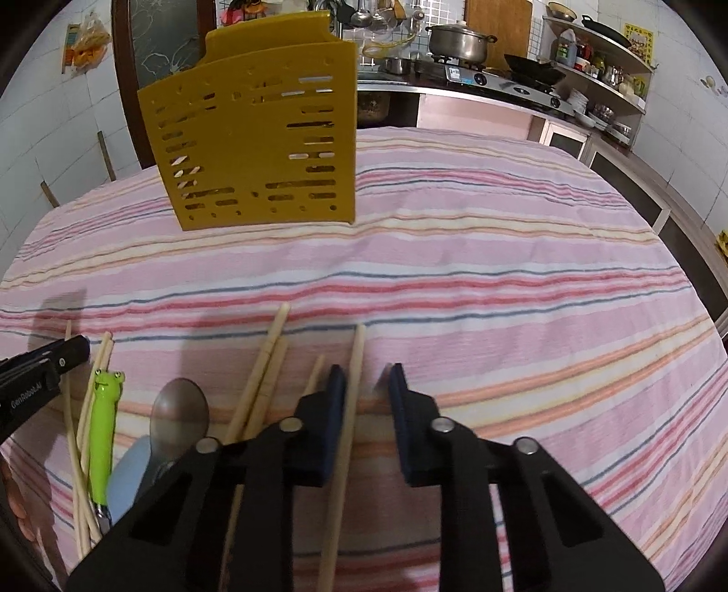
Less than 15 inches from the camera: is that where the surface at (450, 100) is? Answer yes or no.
no

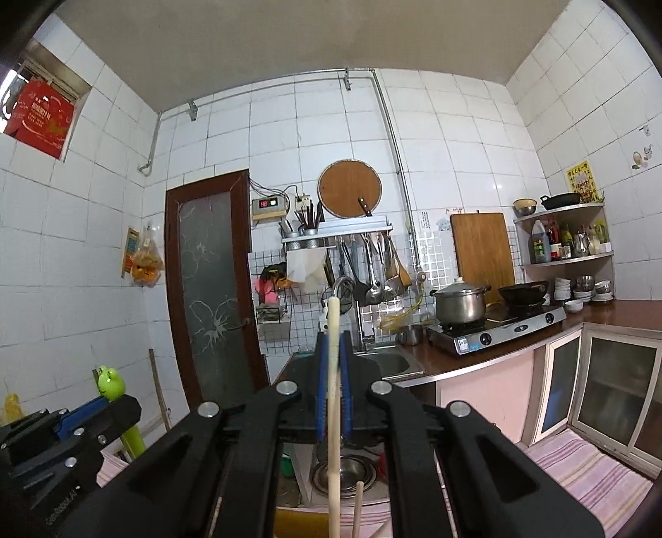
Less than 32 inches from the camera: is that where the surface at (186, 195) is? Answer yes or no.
no

